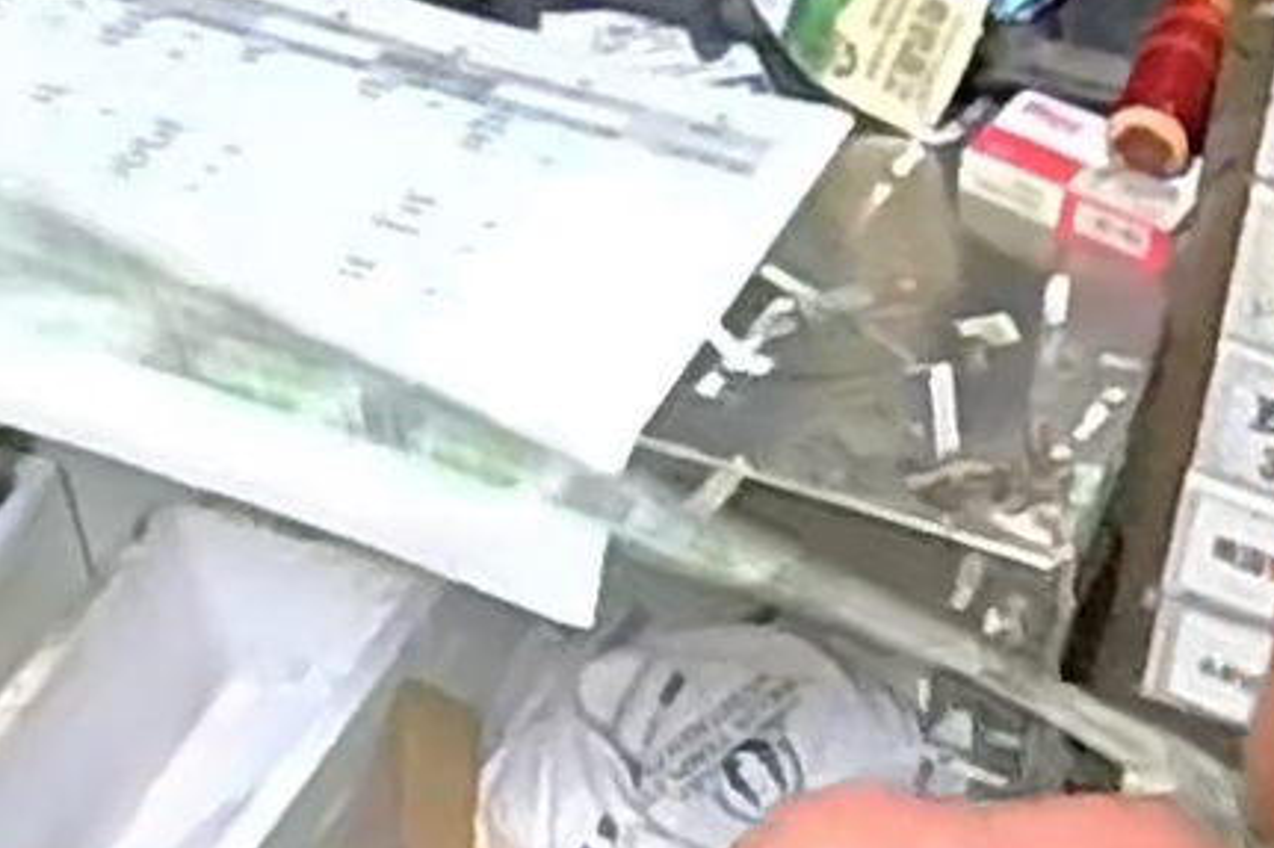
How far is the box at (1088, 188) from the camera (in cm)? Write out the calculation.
Endpoints: (969, 134), (1183, 224)
Physical span ≈ 6.8 cm
Span in pixels = sqrt((1183 - 969)^2 + (224 - 134)^2) = 232 px
Focal length ≈ 2210 px
Depth = focal length * physical span / span in pixels = 2210 * 6.8 / 232 = 64.8 cm
